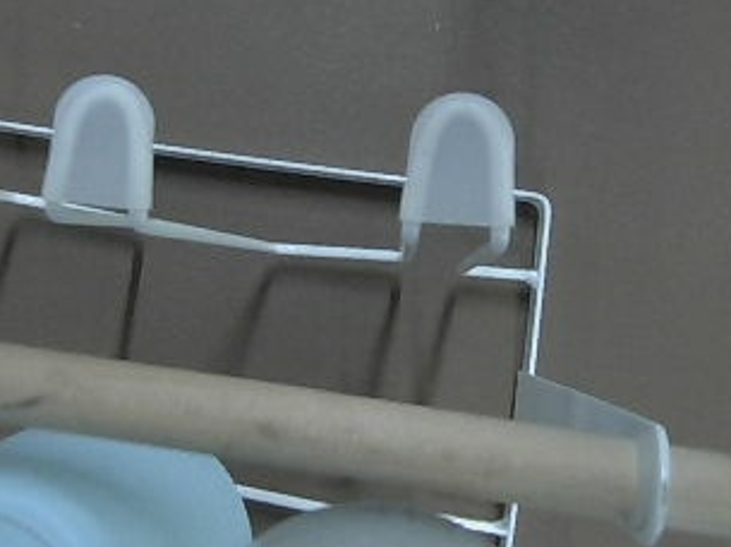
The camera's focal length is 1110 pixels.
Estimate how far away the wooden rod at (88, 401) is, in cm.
18.7
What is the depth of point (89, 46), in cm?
37.2
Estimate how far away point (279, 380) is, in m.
0.356
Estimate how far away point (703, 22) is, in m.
0.364
